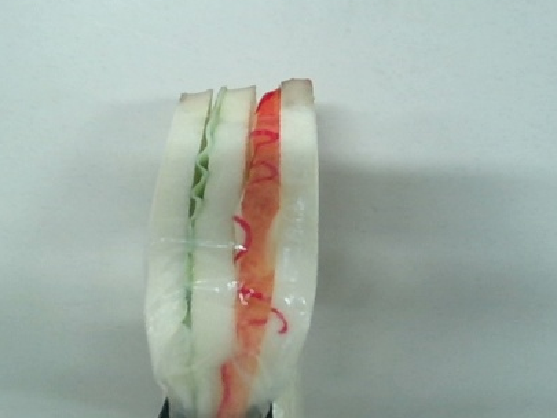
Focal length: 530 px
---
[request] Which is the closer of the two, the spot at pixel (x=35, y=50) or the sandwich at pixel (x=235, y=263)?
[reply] The sandwich at pixel (x=235, y=263)
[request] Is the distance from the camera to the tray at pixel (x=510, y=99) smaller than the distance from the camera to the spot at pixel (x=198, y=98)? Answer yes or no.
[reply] No
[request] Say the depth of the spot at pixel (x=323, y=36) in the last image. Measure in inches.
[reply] 8.8 inches
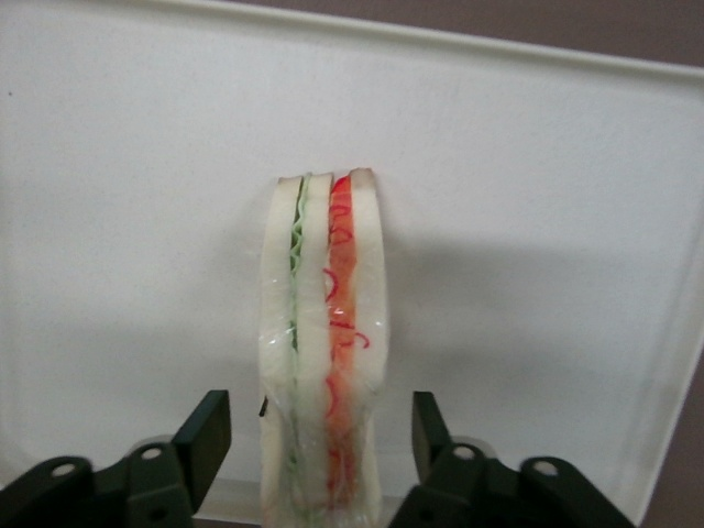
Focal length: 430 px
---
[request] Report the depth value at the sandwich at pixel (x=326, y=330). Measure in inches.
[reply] 6.2 inches
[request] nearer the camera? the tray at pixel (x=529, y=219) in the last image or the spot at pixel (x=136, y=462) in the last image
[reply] The spot at pixel (x=136, y=462) in the last image
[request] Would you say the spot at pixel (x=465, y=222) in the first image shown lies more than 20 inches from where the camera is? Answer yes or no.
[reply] No
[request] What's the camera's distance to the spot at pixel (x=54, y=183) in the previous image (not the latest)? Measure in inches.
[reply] 9.2 inches
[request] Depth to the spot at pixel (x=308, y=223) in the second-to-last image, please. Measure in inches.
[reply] 5.9 inches
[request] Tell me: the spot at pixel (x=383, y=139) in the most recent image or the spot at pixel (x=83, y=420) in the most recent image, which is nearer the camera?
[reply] The spot at pixel (x=383, y=139) in the most recent image
